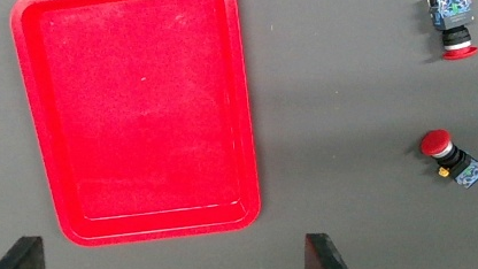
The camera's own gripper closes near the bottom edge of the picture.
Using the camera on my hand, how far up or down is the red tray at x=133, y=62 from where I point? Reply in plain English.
In the tool frame, the up-or-down offset from the tool line to the red tray at x=133, y=62 is 6.9 centimeters up.
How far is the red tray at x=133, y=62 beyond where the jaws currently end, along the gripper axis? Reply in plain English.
Along where the gripper points, the separation between its tips and the red tray at x=133, y=62 is 39.9 centimeters.
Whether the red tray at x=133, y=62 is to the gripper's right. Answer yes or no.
No
